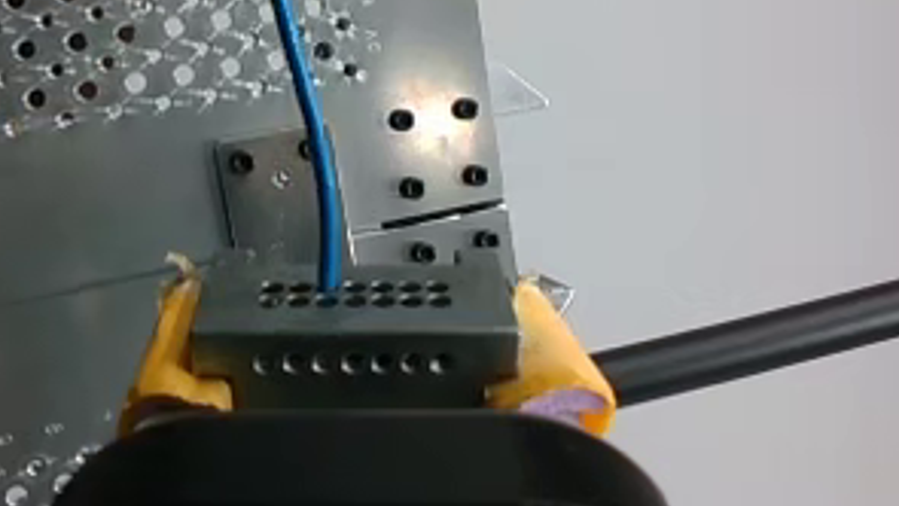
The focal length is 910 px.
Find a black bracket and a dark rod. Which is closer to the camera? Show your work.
Black bracket: at (278, 190), depth ≈ 38.7 cm
Dark rod: at (787, 333), depth ≈ 48.0 cm
Comparison: 38.7 < 48.0
Closer to the camera: black bracket
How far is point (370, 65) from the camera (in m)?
0.396
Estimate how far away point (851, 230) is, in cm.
48.9
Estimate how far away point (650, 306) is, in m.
0.473
